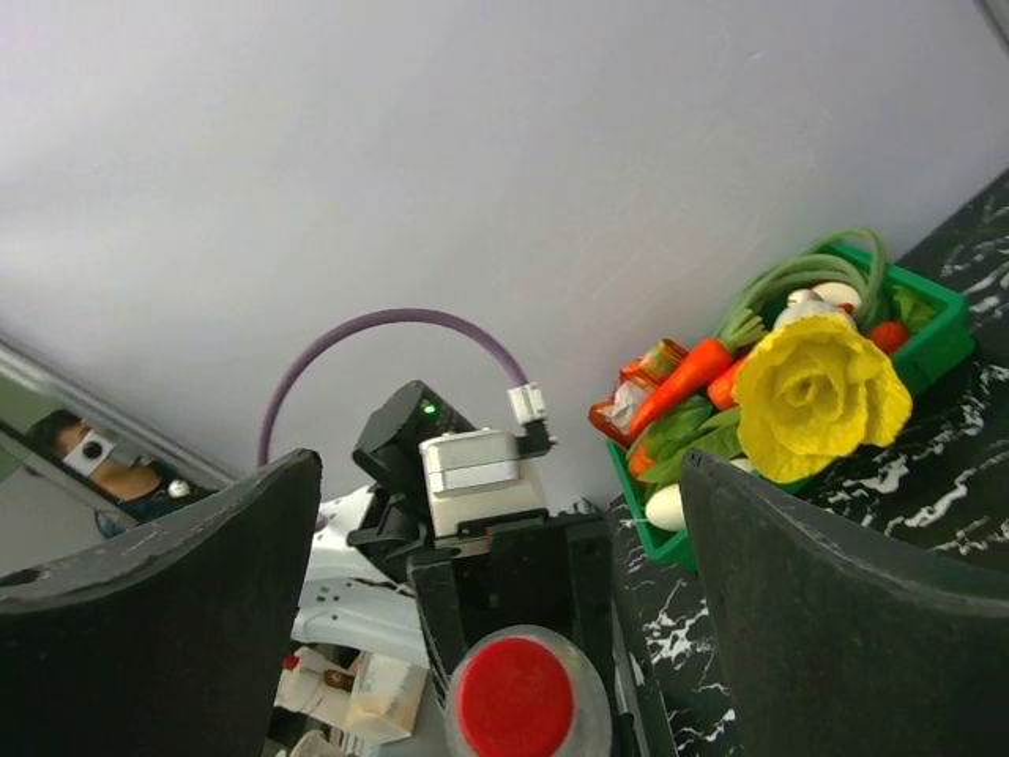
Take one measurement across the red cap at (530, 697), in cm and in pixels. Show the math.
Actual span: about 3.0 cm
Endpoints: (456, 697), (573, 697)
Apparent span = 573 - 456 = 117 px
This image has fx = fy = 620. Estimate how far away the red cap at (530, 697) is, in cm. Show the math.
Distance = focal length * actual span / apparent span = 620 * 3.0 / 117 = 15.9 cm
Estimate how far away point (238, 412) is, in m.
0.838
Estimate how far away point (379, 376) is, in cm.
81.6
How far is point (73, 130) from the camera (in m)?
0.666
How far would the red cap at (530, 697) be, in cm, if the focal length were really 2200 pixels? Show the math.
Distance = focal length * actual span / apparent span = 2200 * 3.0 / 117 = 56.4 cm
